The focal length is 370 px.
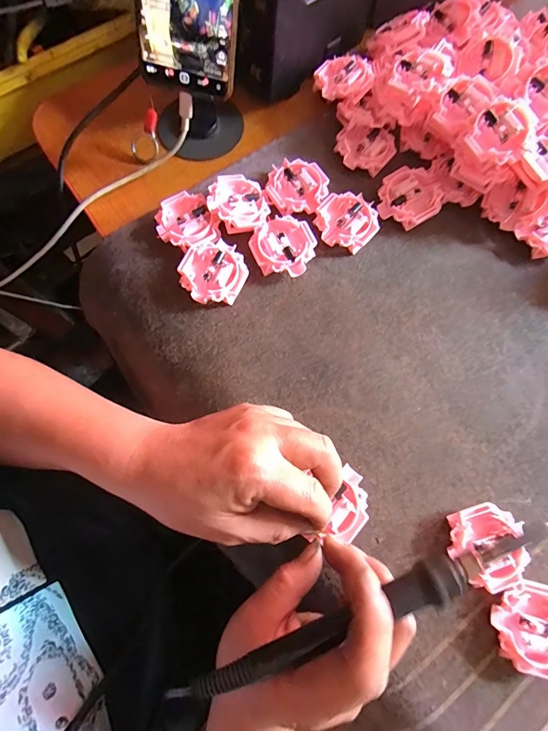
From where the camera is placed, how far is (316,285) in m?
0.311

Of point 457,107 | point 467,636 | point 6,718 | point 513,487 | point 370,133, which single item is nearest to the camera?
point 6,718

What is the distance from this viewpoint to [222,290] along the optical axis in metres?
0.290

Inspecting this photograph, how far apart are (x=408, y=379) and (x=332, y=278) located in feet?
0.346

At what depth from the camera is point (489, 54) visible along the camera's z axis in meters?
0.327

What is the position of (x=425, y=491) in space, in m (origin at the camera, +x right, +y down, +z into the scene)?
(0.112, 0.093, 0.270)

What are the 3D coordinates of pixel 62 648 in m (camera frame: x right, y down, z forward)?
(-0.147, 0.196, 0.253)

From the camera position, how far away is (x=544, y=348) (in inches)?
11.96

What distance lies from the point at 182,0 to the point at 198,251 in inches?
6.76

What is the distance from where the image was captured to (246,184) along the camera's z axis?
0.319 meters

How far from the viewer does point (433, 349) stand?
29.8 cm

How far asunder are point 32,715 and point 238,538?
15.5 cm

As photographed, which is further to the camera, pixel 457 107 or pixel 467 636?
pixel 457 107

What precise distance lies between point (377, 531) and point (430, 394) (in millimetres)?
111

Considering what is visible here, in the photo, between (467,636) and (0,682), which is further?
(467,636)

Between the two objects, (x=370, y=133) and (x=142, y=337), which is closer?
(x=142, y=337)

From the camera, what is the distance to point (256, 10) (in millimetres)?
305

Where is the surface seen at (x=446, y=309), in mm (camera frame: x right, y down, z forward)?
(146, -47, 309)

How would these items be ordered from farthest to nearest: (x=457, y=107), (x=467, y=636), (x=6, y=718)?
(x=457, y=107)
(x=467, y=636)
(x=6, y=718)

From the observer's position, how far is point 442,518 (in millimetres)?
265

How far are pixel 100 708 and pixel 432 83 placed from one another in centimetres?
53.4

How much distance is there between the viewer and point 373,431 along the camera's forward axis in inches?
11.02

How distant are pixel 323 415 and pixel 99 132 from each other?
349 millimetres
